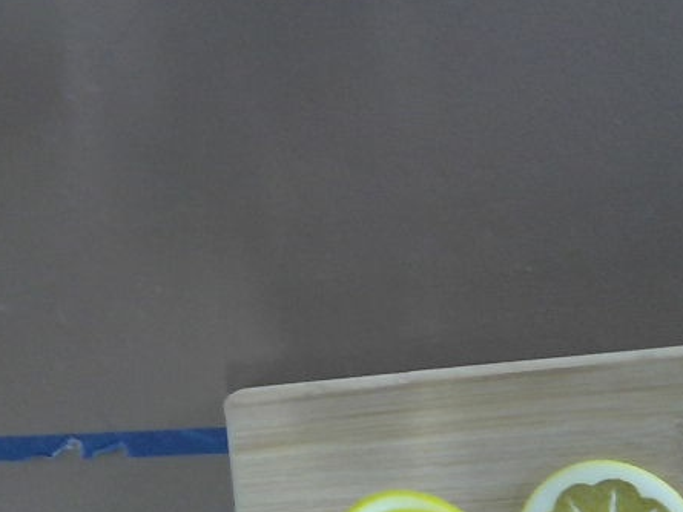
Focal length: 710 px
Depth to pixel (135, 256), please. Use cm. 28.4
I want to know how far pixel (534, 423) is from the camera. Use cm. 23.7
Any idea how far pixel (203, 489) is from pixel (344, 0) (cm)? 19.6
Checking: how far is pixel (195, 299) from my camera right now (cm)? 27.9
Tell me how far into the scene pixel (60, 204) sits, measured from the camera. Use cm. 29.1
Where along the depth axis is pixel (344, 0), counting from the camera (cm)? 27.1
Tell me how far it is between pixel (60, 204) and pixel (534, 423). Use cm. 20.2
